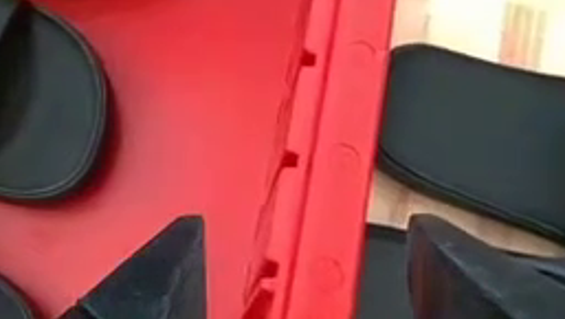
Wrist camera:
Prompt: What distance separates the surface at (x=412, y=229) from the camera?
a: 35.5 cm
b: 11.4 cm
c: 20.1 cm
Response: b

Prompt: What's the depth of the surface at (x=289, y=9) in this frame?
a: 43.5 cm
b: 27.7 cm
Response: a

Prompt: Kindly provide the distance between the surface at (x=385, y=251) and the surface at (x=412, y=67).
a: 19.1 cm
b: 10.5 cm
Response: b

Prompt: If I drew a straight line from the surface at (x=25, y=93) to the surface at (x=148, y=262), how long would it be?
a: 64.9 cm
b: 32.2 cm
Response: b

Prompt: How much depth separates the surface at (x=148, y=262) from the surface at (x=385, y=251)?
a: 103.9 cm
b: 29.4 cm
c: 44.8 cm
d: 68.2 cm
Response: b

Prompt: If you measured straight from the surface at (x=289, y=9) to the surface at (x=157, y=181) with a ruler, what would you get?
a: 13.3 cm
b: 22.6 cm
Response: a

